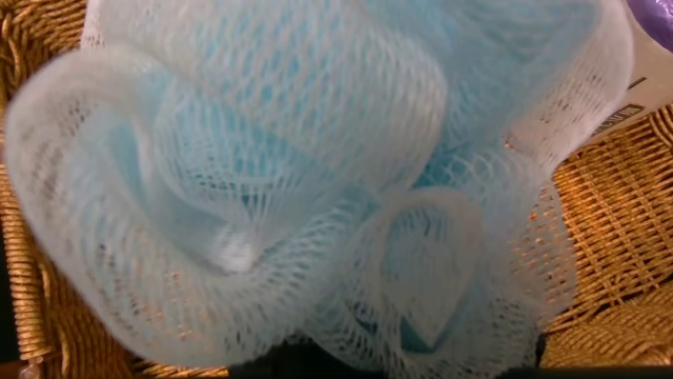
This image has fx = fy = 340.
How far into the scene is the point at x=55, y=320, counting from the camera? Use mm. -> 154
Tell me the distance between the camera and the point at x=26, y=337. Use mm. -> 143
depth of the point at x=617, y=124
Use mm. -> 184
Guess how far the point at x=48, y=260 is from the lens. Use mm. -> 162
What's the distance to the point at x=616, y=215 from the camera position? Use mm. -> 227
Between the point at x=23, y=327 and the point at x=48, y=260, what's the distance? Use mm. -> 31
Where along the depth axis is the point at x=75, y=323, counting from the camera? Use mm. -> 164
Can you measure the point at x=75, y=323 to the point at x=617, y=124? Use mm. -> 300
